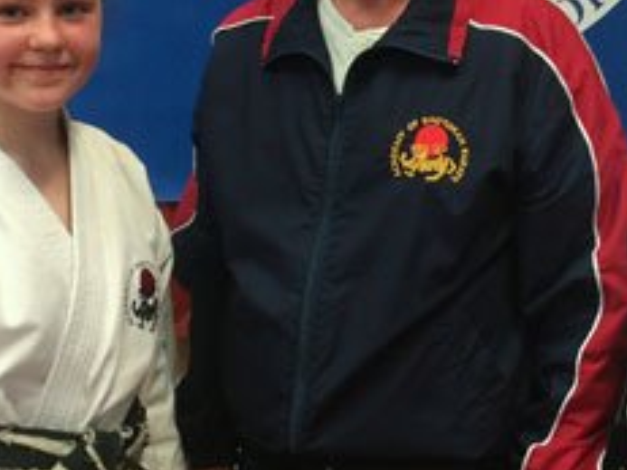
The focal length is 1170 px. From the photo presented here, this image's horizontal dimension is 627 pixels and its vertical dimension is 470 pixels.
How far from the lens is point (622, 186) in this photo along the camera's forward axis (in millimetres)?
1657

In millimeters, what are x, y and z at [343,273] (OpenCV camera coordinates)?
(43, 54, 1652)

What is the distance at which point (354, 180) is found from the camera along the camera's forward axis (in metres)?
1.66

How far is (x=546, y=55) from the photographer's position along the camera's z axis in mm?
1660

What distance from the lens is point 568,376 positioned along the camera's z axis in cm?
163

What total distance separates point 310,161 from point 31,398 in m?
0.50

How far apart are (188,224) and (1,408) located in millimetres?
482

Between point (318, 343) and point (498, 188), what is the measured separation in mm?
334

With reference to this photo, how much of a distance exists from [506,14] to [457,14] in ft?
0.24

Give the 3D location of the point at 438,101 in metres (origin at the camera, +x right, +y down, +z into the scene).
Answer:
(0.18, -0.19, 1.65)

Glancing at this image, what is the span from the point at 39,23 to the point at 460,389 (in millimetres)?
745

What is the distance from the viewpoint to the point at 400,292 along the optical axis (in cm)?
162

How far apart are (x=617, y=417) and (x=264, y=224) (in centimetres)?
58

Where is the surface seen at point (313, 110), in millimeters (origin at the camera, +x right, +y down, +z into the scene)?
(1, -181, 1710)

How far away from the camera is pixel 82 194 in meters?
1.61

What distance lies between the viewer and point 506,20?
168 cm

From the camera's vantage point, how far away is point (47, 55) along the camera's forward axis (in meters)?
1.50

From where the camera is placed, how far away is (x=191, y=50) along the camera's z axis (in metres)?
2.26
